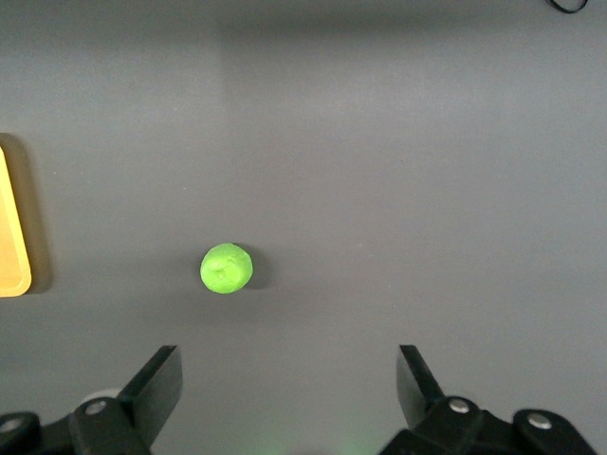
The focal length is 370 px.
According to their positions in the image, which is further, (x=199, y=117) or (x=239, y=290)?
(x=239, y=290)

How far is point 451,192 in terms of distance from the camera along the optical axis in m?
0.570

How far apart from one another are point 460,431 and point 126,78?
2.000ft

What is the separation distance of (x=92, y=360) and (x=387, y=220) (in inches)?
22.29

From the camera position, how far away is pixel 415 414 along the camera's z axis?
0.121 m

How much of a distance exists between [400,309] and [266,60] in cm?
44.5

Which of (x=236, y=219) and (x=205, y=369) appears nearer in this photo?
(x=236, y=219)

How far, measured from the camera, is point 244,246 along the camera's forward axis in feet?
1.950

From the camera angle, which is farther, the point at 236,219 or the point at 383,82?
the point at 236,219

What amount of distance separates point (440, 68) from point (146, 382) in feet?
1.833

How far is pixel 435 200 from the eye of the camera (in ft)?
1.880

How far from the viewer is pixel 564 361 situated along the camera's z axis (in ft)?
2.060

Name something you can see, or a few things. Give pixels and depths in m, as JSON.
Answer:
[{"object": "apple", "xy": [227, 269], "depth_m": 0.539}]

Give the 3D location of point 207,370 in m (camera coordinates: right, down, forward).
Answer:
(-0.174, 0.249, 0.643)

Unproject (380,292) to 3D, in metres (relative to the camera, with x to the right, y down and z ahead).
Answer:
(0.124, 0.105, 0.607)

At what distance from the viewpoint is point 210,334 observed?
62.8cm

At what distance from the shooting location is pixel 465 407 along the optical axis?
0.102 metres

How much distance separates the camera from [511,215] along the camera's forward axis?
57.6 cm
